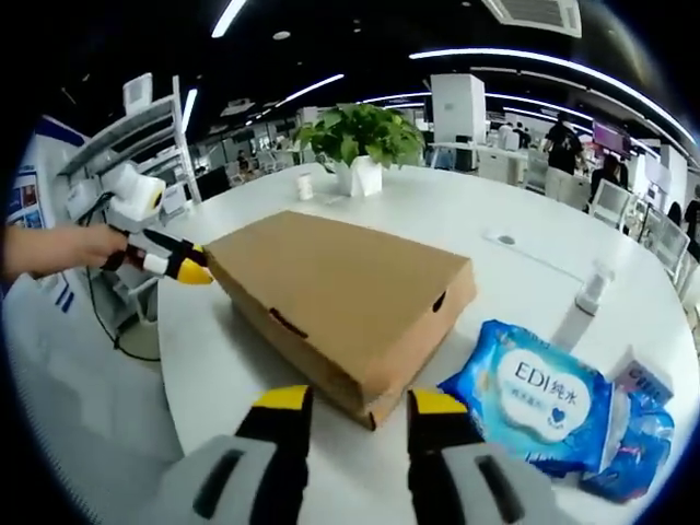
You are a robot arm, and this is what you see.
So how far away from us is pixel 191,360 in this picture?
(A) 23.5 centimeters
(B) 12.2 centimeters
A
Do you think pixel 468,139 or pixel 410,387 is closer to the camera?
(A) pixel 410,387
(B) pixel 468,139
A
Quick one: depth of pixel 387,410?
(A) 15.7 centimeters
(B) 33.5 centimeters
(C) 151.6 centimeters
(D) 71.2 centimeters
A
Which of these two is further from the camera: pixel 427,388, pixel 354,222?
(A) pixel 354,222
(B) pixel 427,388
A
What's the camera depth reading for pixel 212,372?
(A) 22.1 centimeters
(B) 6.3 centimeters
(C) 9.5 centimeters
(D) 14.5 centimeters
A
distance from pixel 212,372 to pixel 468,139?
(A) 1193.8 centimeters
(B) 572.7 centimeters
B
How far from pixel 191,360 is pixel 410,387?
(A) 16.6 centimeters
(B) 10.1 centimeters
(C) 27.4 centimeters
C
